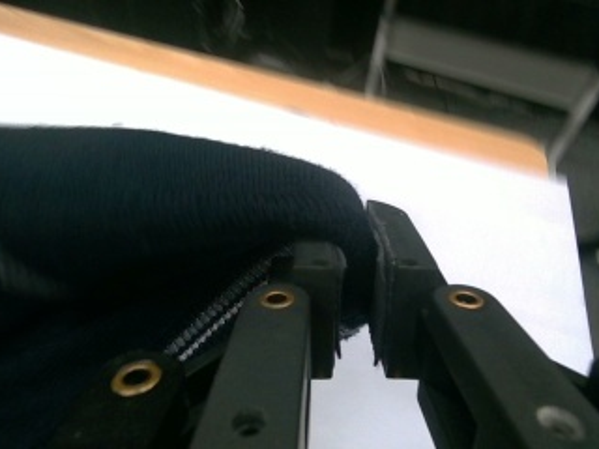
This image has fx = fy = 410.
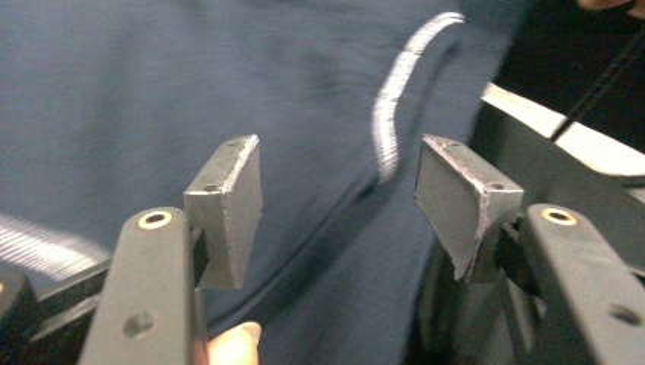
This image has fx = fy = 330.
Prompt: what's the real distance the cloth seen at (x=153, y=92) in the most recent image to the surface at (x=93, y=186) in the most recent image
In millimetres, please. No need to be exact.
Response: 63 mm

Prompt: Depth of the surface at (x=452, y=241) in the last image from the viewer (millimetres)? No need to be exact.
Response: 96 mm

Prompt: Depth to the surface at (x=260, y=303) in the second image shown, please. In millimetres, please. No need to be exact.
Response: 133 mm

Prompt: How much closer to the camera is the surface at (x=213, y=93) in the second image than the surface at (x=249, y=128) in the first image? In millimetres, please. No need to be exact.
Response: 151 mm

